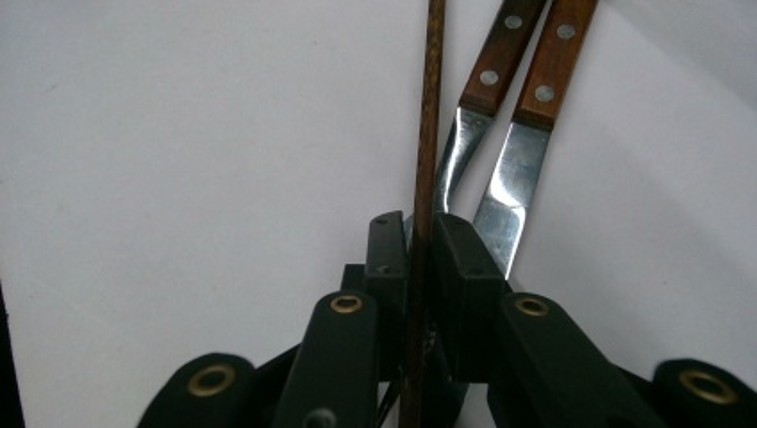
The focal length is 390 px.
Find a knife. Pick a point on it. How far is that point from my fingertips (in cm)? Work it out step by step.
Where the fingertips would meet: pixel (408, 236), depth ≈ 11.2 cm
Knife: pixel (506, 200), depth ≈ 11.7 cm
Ahead = object depth - fingertip depth = 11.7 - 11.2 = 0.5 cm
Right of the fingertips ≈ 3.0 cm
Down from the fingertips ≈ -1.1 cm
Distance = √(ahead² + right² + down²) = √(0.5² + 3.0² + (-1.1)²) = 3.2 cm
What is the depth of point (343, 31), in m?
0.153
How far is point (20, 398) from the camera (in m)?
0.107
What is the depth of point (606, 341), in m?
0.101
